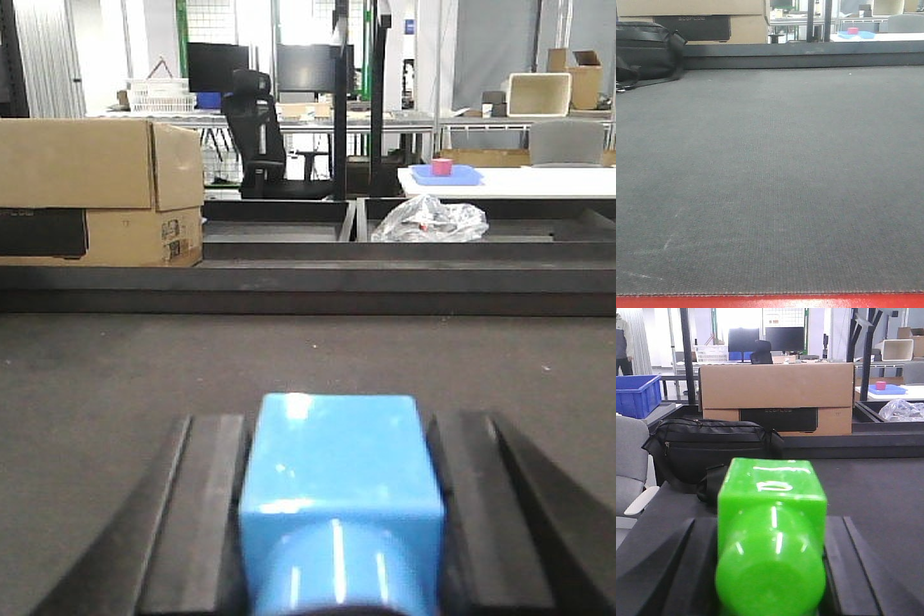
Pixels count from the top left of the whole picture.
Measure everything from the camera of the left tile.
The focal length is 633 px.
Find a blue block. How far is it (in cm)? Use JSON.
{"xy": [339, 455], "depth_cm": 9.4}
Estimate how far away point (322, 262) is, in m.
1.151
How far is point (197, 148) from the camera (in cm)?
111.3
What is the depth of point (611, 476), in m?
0.578
